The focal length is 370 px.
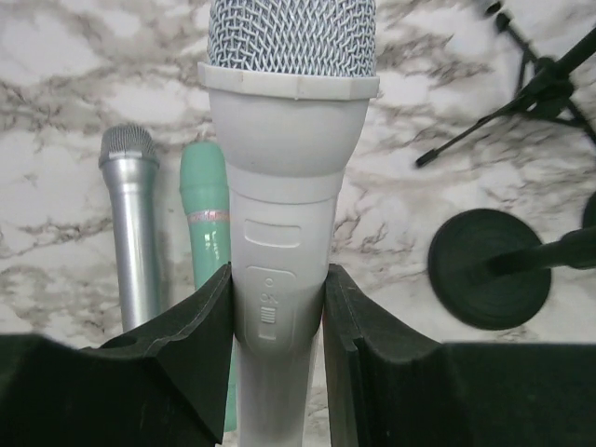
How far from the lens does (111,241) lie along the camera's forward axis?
0.329 metres

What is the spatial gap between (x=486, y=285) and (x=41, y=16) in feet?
1.686

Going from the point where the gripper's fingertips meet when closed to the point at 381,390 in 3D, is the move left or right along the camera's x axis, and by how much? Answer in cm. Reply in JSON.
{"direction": "right", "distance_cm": 1.8}

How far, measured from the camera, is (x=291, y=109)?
0.086 meters

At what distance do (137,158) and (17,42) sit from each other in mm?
213

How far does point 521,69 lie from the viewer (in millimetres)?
368

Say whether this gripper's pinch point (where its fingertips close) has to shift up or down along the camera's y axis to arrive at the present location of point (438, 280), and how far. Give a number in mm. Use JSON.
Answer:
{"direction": "down", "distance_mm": 28}

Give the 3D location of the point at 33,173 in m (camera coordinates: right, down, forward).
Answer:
(-0.253, -0.051, 0.341)

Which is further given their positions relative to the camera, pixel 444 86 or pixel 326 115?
pixel 444 86

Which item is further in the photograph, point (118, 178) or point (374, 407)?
point (118, 178)

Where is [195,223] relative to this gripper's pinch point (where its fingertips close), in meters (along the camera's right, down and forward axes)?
(-0.081, -0.023, 0.152)

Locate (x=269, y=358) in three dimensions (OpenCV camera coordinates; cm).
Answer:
(-1.1, 4.7, 13.0)

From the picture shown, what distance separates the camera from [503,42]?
1.265ft

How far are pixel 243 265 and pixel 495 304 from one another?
0.913 ft

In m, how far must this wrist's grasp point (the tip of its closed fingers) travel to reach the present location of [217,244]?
0.159

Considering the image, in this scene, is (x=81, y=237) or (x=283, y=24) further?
(x=81, y=237)

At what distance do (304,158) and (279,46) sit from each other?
2.7 centimetres

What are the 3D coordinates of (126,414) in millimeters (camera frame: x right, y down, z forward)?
(-25, 27, 53)

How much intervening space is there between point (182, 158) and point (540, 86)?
0.308 meters

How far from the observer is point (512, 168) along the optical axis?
0.355 m

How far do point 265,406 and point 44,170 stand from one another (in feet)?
1.077

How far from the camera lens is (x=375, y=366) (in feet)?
0.164

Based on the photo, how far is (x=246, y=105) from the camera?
8.6cm

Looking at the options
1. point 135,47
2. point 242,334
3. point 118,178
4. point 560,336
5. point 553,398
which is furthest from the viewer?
point 135,47

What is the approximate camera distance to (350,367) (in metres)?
0.069

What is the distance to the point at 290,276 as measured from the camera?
0.115m

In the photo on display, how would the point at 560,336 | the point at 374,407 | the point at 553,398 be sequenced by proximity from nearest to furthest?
1. the point at 553,398
2. the point at 374,407
3. the point at 560,336
